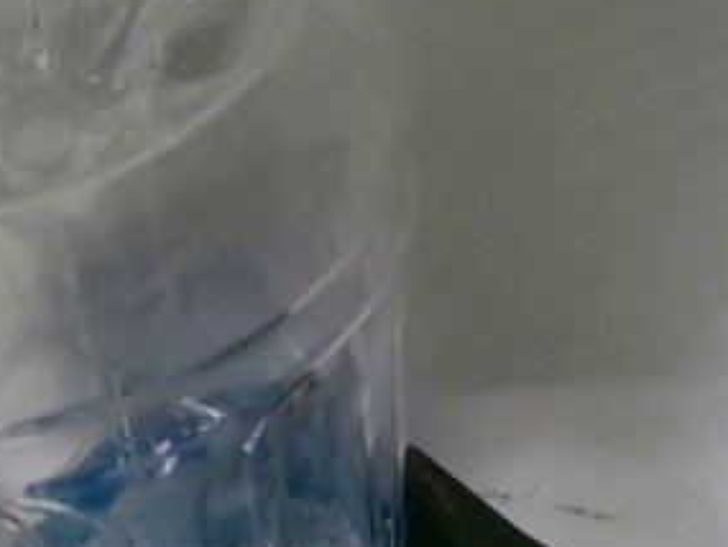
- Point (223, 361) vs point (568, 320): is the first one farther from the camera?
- No.
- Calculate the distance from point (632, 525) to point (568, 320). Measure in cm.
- Estimated: 6.2cm.
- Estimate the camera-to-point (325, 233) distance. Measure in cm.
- The depth is 12.4cm.
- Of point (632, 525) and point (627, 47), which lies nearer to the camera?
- Point (627, 47) is closest.
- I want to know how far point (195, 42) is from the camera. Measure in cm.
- Approximately 10.6cm.
